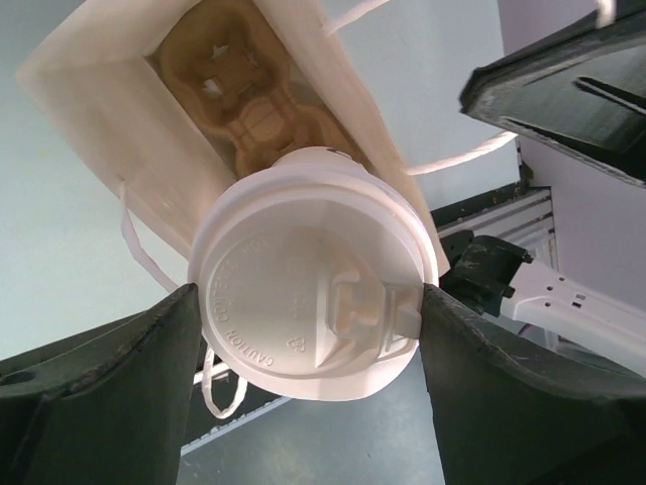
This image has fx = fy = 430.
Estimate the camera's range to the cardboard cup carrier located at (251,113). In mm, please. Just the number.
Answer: 422
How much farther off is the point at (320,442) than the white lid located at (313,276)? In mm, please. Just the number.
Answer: 408
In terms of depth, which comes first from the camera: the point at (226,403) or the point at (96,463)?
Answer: point at (96,463)
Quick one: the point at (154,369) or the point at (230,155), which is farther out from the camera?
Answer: point at (230,155)
